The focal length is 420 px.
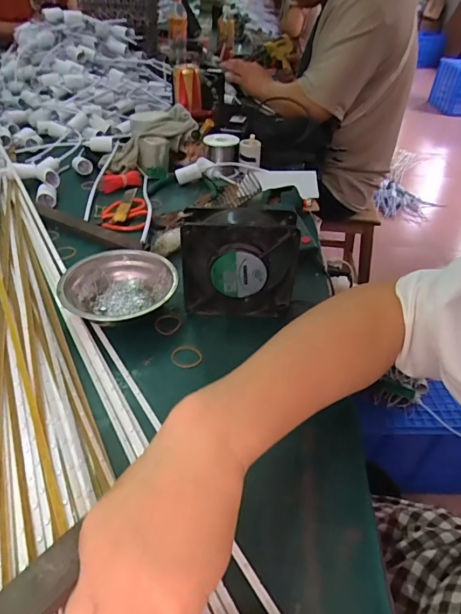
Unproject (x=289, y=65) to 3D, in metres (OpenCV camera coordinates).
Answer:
(0.178, -0.729, 1.250)

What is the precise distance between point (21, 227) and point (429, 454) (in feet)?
3.183

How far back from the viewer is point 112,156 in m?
0.794

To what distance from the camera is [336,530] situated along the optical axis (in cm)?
30.3

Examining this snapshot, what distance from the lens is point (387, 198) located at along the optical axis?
91.73 inches

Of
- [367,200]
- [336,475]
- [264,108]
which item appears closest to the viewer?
[336,475]

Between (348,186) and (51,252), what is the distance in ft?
2.937

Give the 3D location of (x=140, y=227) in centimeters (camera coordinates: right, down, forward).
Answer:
(-13.7, -12.2, 63.3)

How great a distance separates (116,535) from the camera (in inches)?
7.79

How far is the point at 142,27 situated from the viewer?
1144mm

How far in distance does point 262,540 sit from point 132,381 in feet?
0.605

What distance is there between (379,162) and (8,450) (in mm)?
1153

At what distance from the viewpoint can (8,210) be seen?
65.6 cm

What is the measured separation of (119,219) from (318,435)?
44.7 centimetres

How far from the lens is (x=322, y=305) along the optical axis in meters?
0.341

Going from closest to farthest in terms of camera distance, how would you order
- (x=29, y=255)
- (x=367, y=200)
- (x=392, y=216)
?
(x=29, y=255)
(x=367, y=200)
(x=392, y=216)

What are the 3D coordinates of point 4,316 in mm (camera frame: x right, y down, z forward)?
(-248, 10, 454)

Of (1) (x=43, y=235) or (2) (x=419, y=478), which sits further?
(2) (x=419, y=478)

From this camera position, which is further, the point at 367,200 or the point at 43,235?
the point at 367,200

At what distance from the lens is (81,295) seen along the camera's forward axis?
481 millimetres

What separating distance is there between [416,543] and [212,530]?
11.65 inches

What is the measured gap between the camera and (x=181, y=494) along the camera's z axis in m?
0.208

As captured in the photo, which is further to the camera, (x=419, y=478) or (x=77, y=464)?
(x=419, y=478)
